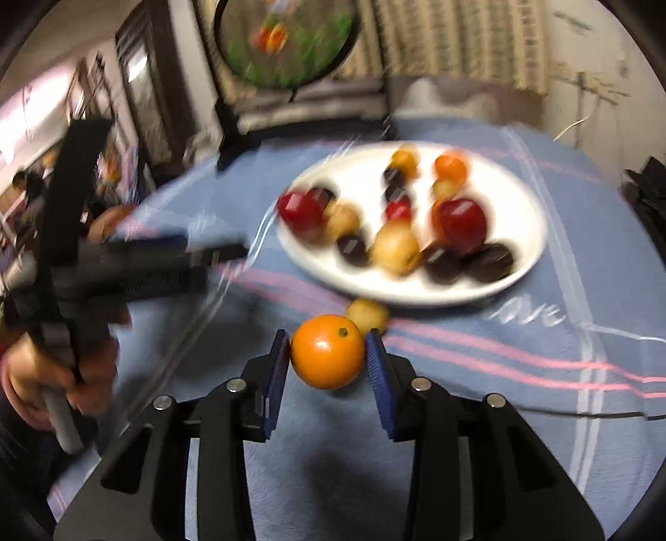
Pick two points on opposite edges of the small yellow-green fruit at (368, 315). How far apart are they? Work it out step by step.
Actual span ~ 2.7 cm
Edges: (353, 300), (383, 330)
Span in pixels = sqrt((383 - 353)**2 + (330 - 300)**2) = 42 px
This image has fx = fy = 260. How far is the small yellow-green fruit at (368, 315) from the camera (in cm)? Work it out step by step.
Distance = focal length * actual span / span in pixels = 260 * 2.7 / 42 = 16.7 cm
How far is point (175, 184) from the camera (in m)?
0.457
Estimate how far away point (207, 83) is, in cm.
105.4
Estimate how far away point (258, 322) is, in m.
0.191
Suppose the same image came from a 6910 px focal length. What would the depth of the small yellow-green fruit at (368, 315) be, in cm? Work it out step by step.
Distance = focal length * actual span / span in pixels = 6910 * 2.7 / 42 = 444.2 cm
